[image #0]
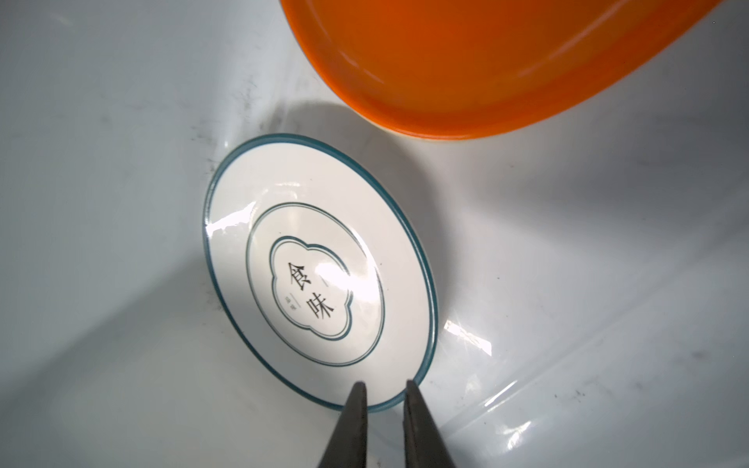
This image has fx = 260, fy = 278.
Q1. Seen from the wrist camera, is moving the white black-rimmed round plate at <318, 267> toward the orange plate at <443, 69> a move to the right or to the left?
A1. right

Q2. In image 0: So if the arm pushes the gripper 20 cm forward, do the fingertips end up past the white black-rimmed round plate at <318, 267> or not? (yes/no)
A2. Yes

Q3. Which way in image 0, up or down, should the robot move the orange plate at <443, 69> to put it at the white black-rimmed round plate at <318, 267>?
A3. down

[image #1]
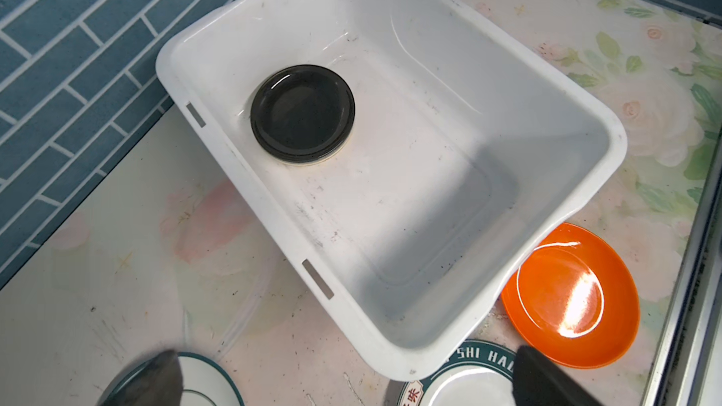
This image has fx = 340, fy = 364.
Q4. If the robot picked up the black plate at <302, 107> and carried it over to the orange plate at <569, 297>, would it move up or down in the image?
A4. down

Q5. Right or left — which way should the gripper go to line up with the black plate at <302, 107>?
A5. left

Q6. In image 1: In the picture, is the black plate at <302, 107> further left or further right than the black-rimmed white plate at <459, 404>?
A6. left

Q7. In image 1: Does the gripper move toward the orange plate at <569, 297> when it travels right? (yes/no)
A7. Yes

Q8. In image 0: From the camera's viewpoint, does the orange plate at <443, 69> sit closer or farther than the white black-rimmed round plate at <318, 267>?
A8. closer

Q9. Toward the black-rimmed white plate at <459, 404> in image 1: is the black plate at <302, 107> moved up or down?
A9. down

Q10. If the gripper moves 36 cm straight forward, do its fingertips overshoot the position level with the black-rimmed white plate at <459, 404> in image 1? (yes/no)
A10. Yes

